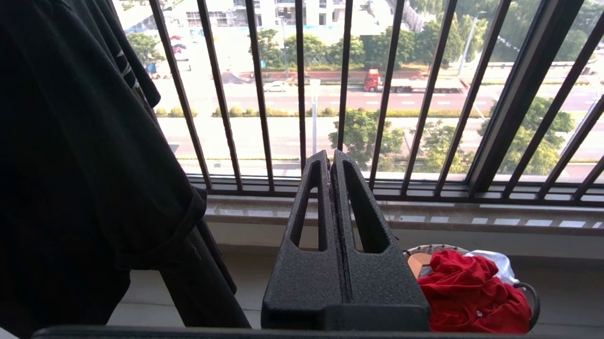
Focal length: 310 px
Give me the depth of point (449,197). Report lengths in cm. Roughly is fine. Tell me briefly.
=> The distance between the lens and point (449,197) is 117cm.
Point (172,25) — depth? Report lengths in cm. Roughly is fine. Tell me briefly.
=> Point (172,25) lies at roughly 86cm from the camera.
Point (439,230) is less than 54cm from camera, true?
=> no
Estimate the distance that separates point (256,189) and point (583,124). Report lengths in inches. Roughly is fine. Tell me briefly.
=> Measured in 3D, the distance from point (256,189) to point (583,124) is 45in.
